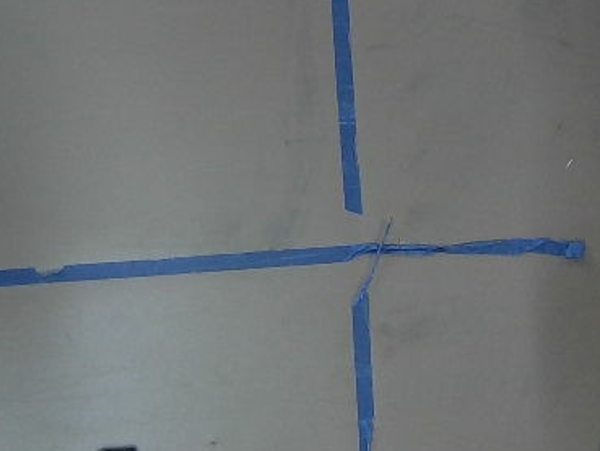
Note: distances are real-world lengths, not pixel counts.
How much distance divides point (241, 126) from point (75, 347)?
16.4 cm

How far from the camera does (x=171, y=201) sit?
44.3 centimetres

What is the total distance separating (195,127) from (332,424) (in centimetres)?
19.5

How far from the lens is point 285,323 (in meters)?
0.45

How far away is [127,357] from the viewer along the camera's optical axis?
1.491ft

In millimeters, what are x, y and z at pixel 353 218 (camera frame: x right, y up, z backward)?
(32, 4, -445)

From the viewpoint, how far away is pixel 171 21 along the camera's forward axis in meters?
0.43

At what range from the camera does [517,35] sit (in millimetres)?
432

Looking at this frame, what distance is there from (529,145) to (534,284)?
0.08 meters

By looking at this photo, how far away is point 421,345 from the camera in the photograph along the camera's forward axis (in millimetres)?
455

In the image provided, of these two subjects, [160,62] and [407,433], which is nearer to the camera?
[160,62]

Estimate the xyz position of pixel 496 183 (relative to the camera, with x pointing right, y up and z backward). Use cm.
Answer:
(11.6, 2.5, -44.3)

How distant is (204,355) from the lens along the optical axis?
1.492ft

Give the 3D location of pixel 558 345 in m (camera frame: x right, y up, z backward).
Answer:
(0.155, -0.072, -0.455)

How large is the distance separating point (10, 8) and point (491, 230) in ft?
1.01

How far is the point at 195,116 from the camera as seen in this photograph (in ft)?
1.43

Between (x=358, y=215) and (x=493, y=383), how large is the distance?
130 millimetres

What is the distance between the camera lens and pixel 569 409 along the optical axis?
46.0 centimetres

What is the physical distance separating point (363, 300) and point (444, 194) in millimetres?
79
